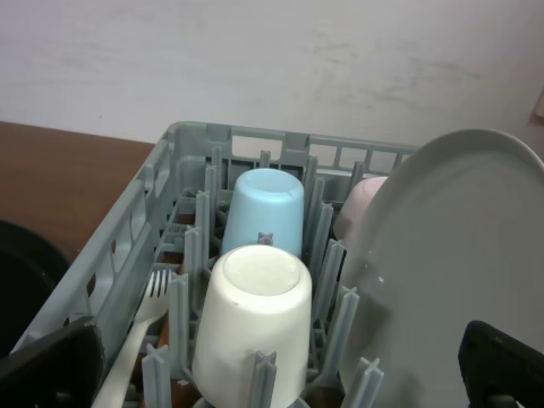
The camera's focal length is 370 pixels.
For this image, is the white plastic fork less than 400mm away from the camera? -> Yes.
